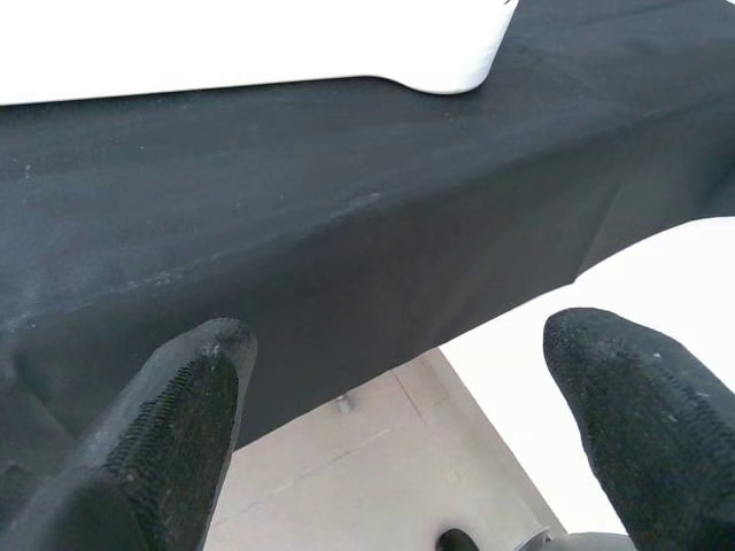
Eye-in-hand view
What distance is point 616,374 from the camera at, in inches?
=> 3.0 in.
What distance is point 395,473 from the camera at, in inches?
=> 32.9 in.
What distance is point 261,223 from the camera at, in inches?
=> 7.4 in.
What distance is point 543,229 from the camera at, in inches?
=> 10.9 in.
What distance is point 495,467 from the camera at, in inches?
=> 33.8 in.
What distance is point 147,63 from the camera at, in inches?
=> 8.1 in.
